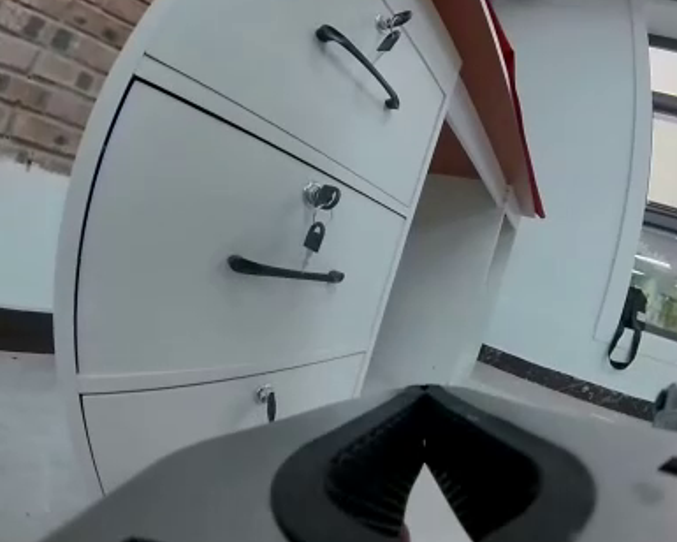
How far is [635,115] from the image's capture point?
68.1 centimetres

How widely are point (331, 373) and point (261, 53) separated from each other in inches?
12.42

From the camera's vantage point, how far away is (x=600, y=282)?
824 mm

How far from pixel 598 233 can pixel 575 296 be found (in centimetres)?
33.3

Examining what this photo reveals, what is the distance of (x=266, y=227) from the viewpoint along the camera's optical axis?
0.208 metres

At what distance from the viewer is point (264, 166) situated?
19.0 cm

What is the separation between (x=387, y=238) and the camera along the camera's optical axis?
316 millimetres

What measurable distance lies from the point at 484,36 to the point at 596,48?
5.782 feet

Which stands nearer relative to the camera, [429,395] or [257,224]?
[429,395]

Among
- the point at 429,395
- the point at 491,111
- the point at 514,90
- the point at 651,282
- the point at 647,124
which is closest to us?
the point at 429,395

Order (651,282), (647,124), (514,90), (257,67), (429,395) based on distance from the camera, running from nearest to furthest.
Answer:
(429,395) < (257,67) < (514,90) < (647,124) < (651,282)

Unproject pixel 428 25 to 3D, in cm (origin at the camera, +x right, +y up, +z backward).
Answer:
(8.8, 30.2, -23.9)

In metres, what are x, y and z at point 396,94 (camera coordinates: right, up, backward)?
(0.049, 0.176, -0.230)

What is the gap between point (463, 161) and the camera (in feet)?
2.150

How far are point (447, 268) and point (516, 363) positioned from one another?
2.398ft

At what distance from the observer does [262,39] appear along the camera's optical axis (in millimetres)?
151

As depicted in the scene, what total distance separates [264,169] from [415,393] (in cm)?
17.5

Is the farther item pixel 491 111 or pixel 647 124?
pixel 647 124

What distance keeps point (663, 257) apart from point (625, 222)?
48.9cm

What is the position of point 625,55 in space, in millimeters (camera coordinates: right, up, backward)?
(1568, 1315, -676)

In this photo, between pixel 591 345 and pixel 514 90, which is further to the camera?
pixel 591 345

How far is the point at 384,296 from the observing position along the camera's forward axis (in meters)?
0.345

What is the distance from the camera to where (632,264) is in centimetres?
72.1
